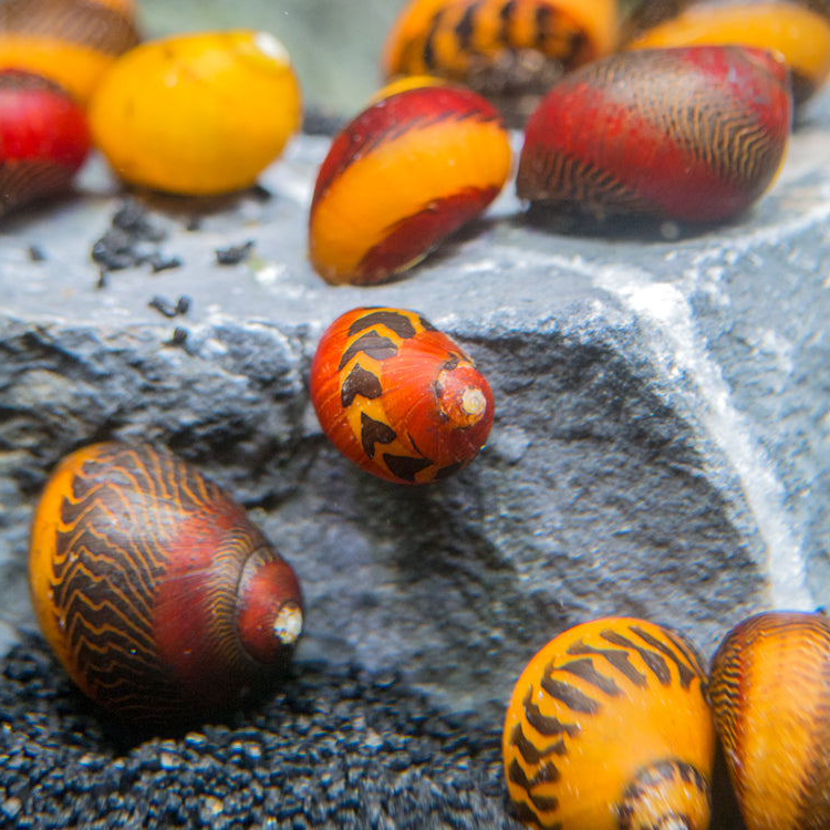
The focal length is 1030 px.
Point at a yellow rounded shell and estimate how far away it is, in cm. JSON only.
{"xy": [197, 112], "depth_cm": 8.7}
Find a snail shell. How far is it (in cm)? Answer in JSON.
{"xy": [158, 587], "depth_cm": 6.8}
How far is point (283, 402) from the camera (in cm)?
7.7
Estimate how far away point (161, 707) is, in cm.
7.0
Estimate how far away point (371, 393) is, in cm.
6.6
